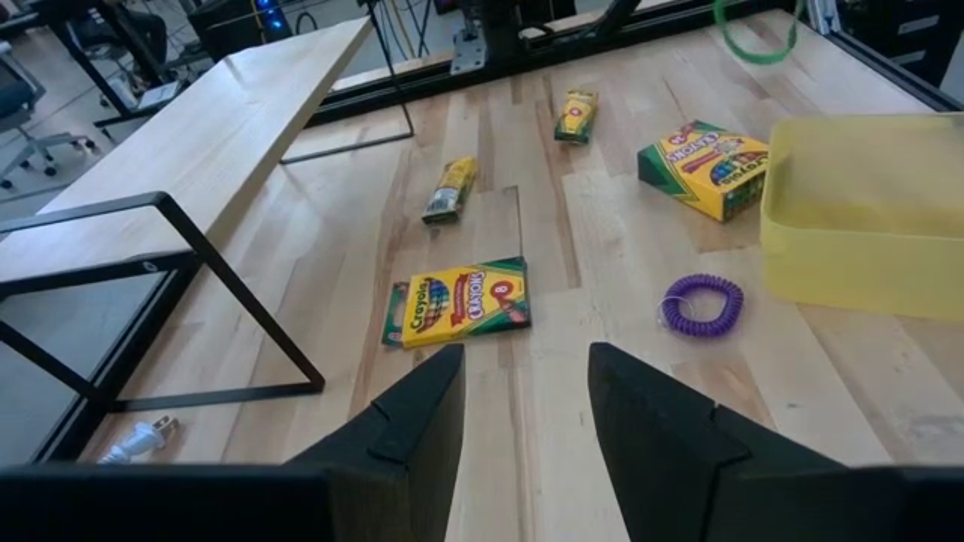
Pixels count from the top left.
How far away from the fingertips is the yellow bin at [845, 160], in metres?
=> ~0.364 metres.
